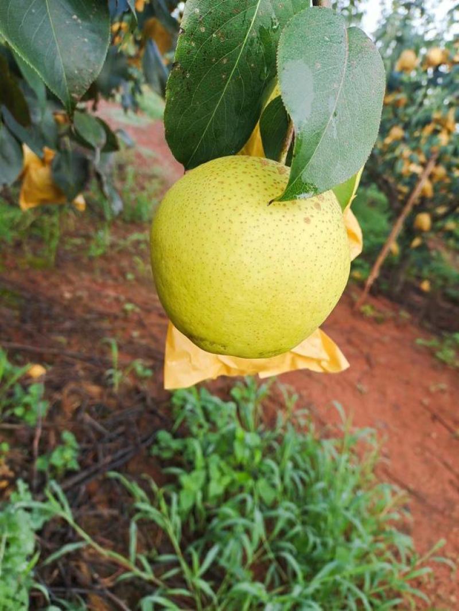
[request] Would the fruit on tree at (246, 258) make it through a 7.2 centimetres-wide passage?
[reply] No.
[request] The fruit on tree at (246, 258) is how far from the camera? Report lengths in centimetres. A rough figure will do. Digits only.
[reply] 33
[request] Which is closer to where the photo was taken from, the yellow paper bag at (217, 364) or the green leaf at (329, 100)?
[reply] green leaf
